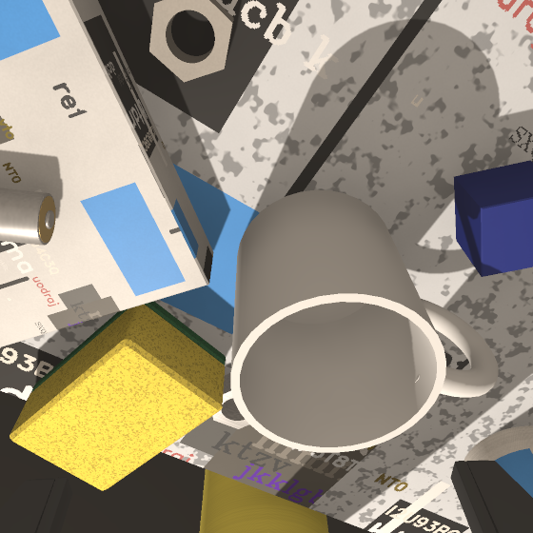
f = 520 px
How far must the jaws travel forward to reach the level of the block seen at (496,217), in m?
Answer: About 0.101 m.
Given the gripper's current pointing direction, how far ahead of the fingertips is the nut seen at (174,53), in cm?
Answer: About 12.2 cm.
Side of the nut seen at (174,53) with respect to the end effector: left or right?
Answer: Left.
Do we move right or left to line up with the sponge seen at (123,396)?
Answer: Left.
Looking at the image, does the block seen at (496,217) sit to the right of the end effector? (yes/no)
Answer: Yes.
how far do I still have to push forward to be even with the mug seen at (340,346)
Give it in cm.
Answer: About 10.9 cm.
